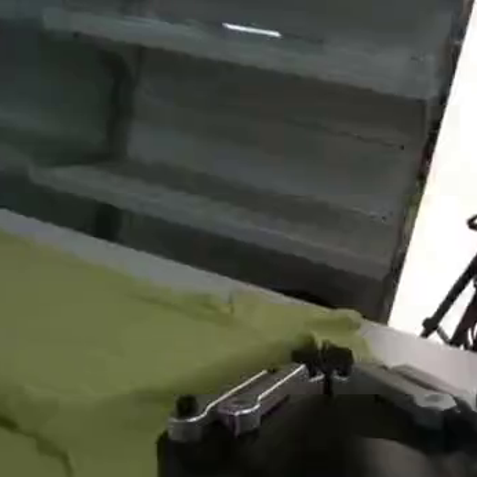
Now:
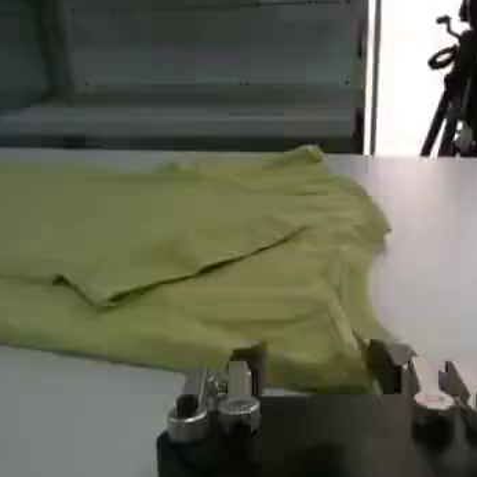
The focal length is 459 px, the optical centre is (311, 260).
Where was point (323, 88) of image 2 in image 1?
[362, 219]
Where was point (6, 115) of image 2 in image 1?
[55, 168]
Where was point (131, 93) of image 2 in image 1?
[179, 174]
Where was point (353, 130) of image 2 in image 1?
[386, 274]
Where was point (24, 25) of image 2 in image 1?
[101, 93]
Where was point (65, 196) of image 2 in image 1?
[90, 310]
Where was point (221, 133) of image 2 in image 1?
[255, 241]
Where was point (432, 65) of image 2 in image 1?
[470, 225]
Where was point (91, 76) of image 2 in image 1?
[146, 149]
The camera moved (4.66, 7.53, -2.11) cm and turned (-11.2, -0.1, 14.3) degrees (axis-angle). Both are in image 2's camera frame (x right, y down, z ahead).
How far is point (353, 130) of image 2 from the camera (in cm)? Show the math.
In image 1: (386, 274)
Lens distortion: small
Without the rotation = (386, 274) rotated by (11.2, 0.1, -14.3) degrees = (378, 165)
Disparity in y = 165 - 130 = 35 px
Pixels from centre = 165 - 260 = -95 px
Depth = (focal length × move down - pixels from centre × move ahead) / disparity = (459 × 7.53 - (-95) × (-2.11)) / 35 = (3456.27 - 200.45) / 35 = 3255.82 / 35 = 93.0 cm
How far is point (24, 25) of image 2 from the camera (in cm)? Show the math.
In image 1: (101, 93)
Lens distortion: too large to triangulate
Depth by eye ≈ 121.7 cm
